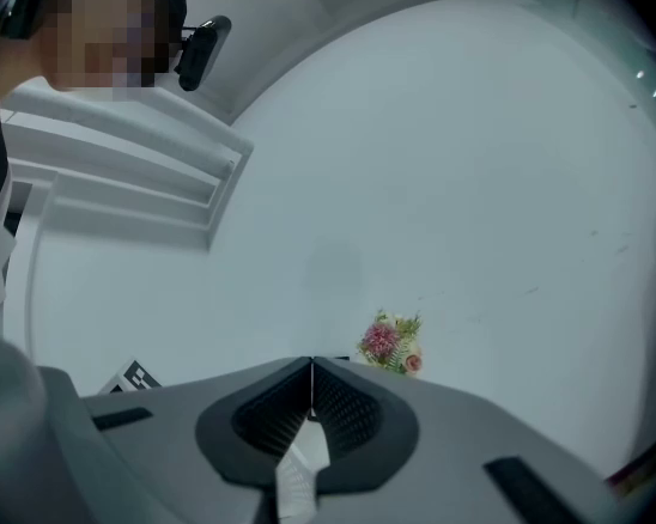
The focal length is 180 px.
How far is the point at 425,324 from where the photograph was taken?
392 mm

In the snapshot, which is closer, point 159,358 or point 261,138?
point 159,358

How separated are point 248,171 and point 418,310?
85.2 centimetres

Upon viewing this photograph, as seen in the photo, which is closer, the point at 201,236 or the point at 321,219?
the point at 321,219

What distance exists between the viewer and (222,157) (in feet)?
2.514

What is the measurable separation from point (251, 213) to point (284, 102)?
1.886 ft

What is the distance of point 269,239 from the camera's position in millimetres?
635

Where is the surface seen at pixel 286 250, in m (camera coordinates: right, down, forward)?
(-0.138, -0.039, 0.597)

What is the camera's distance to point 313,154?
0.580m

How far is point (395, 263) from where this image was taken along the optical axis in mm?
440

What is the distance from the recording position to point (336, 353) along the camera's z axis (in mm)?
492

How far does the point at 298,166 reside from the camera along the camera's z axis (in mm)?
604

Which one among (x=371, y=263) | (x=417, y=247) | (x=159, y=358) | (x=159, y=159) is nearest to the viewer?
(x=417, y=247)

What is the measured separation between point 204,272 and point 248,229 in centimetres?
37.5

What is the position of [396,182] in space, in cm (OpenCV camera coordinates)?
(18.4, -21.1, 44.9)

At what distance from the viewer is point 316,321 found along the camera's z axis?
53.0 cm

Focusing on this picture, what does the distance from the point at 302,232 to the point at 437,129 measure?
1.642ft

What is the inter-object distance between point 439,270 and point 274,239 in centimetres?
51.7

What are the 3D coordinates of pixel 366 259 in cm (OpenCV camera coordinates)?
(10.3, -0.8, 47.6)

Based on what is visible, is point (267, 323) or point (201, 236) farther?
point (201, 236)

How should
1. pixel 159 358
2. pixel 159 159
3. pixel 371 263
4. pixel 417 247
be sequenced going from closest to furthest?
pixel 417 247, pixel 371 263, pixel 159 358, pixel 159 159

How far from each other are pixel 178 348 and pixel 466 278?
106.4 cm

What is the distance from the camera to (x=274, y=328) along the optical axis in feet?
1.960
